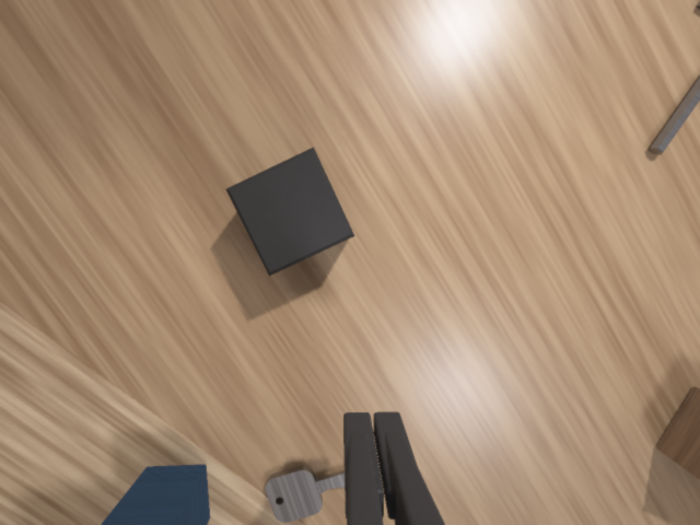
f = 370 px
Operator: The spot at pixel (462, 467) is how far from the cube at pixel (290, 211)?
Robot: 14.9 centimeters
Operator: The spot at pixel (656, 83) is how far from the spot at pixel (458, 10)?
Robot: 9.3 centimeters
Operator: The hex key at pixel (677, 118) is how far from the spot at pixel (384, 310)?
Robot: 15.1 centimeters
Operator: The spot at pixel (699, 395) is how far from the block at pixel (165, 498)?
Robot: 24.3 centimeters
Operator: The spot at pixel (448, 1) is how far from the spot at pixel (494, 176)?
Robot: 7.6 centimeters
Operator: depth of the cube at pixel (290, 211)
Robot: 13.1 centimeters
